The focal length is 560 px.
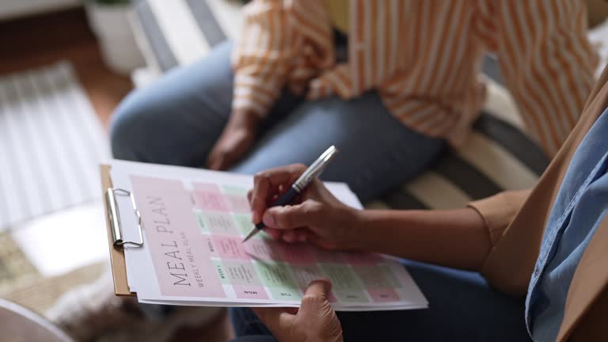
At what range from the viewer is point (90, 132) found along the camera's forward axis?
1.81m

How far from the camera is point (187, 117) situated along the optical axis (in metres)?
1.04

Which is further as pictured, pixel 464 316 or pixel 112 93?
pixel 112 93

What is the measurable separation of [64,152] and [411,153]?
3.88 feet

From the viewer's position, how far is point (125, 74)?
80.0 inches

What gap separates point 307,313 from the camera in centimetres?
60

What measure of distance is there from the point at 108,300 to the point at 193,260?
0.60m

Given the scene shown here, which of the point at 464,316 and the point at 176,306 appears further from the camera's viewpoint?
the point at 176,306

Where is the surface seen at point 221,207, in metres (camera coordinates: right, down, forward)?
(-0.11, 0.05, 0.75)

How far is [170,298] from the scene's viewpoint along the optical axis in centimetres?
57

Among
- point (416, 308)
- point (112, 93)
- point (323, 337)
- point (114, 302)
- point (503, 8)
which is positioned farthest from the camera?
point (112, 93)

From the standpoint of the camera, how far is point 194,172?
79 cm

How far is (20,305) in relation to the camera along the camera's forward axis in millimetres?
805

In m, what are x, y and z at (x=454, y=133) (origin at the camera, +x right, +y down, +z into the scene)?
(0.28, -0.07, 1.05)

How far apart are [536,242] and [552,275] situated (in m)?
0.10

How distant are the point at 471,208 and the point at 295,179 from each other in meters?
0.24

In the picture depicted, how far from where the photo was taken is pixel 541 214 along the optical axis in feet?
2.18

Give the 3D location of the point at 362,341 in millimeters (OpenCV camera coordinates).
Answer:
(70, 206, 680)

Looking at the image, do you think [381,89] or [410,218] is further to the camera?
[381,89]

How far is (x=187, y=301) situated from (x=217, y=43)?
88 cm

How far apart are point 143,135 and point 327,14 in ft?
1.38

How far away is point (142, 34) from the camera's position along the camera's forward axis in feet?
4.85

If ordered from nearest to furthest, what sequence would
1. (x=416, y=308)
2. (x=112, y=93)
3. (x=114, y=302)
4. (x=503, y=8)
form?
(x=416, y=308) → (x=503, y=8) → (x=114, y=302) → (x=112, y=93)
